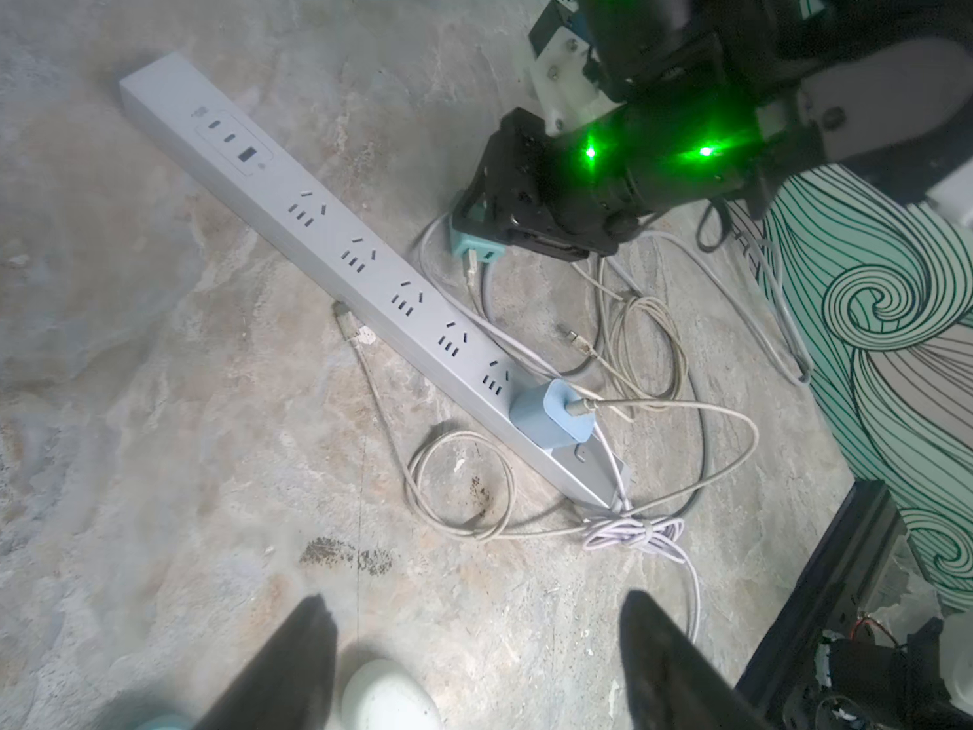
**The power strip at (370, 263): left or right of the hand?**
left

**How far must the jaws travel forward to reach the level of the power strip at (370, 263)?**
9.6 in

